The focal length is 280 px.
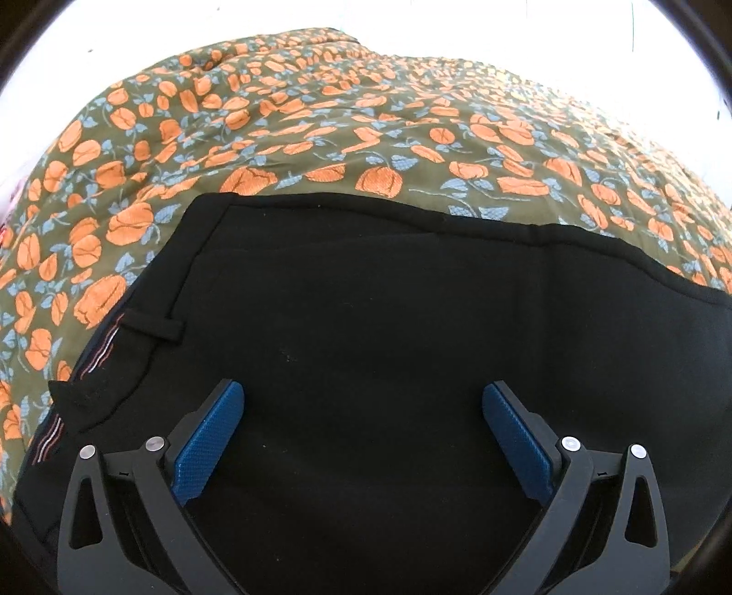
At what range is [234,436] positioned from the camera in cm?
9.4

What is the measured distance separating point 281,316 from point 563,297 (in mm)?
134

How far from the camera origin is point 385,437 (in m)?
0.093

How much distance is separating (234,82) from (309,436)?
65.2cm

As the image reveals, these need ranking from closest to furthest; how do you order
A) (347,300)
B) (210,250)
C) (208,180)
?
(347,300)
(210,250)
(208,180)

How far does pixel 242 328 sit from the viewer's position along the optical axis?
11.6cm

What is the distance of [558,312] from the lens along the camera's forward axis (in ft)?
0.359

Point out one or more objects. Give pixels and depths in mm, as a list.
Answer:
- black fabric pants (389, 330): 113 mm

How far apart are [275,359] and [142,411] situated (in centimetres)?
7.2

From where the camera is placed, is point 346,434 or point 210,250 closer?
point 346,434

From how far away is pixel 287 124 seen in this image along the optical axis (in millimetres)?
305

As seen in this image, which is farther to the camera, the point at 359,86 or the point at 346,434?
the point at 359,86

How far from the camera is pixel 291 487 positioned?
0.082m

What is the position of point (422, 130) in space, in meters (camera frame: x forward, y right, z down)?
(0.252, 0.063, -0.181)

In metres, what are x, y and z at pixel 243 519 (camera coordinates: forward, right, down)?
(0.071, -0.042, 0.077)

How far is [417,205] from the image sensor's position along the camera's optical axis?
0.167 m

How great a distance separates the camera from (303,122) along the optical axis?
30.0 cm

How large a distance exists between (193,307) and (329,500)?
0.109 m
